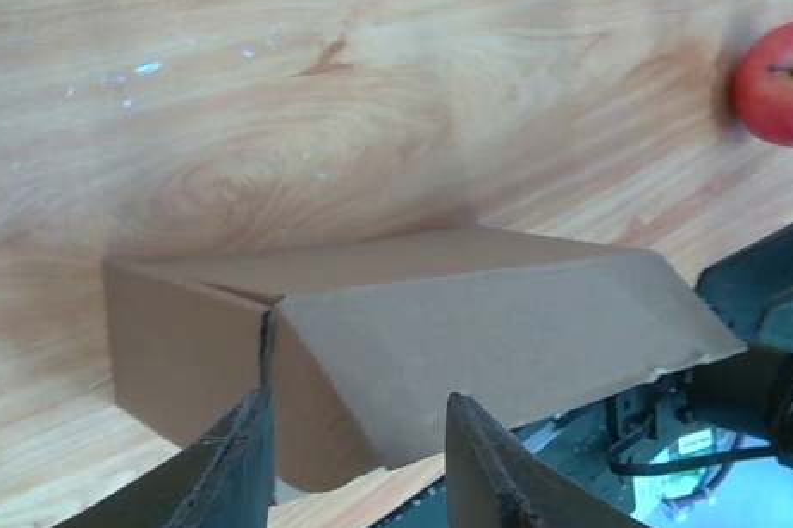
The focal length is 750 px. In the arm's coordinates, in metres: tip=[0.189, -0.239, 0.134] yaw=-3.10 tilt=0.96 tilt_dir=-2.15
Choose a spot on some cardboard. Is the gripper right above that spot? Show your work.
Cardboard: pixel (530, 320)
Spot straight below the gripper: (238, 365)
Error right in the picture ~ 0.076 m
Error up in the picture ~ 0.008 m
Picture right, in the arm's axes = (cos(yaw), sin(yaw)) = (cos(-3.10), sin(-3.10)) = (-0.999, -0.042)
Picture up, in the arm's axes = (-sin(yaw), cos(yaw)) = (0.042, -0.999)
Move = error right * picture right + error up * picture up = 0.076 * (-0.999, -0.042) + 0.008 * (0.042, -0.999) = (-0.076, -0.011) m
New position = tip + move = (0.189, -0.239) + (-0.076, -0.011) = (0.113, -0.250) m
Distance to move = sqrt((-0.076)**2 + (-0.011)**2) = 0.077 m
Lined up (within 0.02 m)? 0.077 >= 0.02, so no
